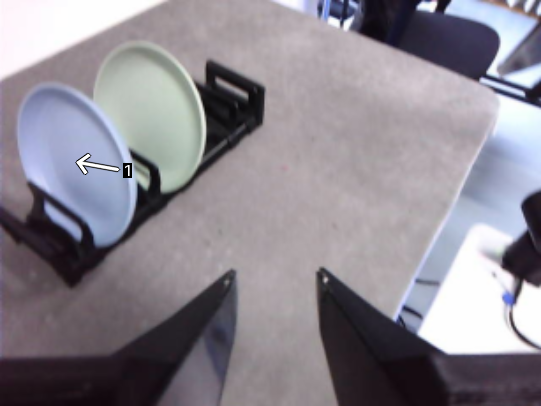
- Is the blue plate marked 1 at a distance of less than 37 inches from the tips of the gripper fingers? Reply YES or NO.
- YES
